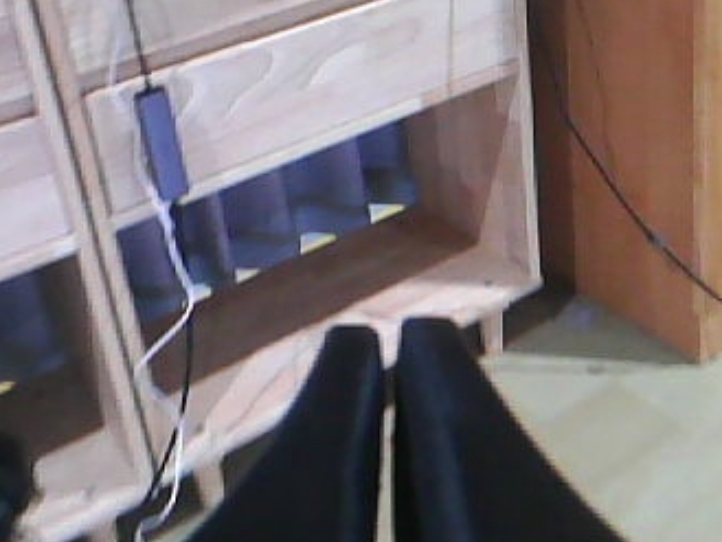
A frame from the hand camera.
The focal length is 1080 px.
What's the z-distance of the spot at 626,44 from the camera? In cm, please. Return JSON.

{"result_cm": 139.5}

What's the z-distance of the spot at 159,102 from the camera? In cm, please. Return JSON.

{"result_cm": 108.9}

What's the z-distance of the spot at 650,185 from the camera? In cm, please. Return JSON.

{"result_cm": 147.9}

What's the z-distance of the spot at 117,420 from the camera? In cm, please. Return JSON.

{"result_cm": 132.5}

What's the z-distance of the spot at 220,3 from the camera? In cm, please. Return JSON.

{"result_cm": 110.5}

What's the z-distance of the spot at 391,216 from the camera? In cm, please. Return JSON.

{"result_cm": 179.2}

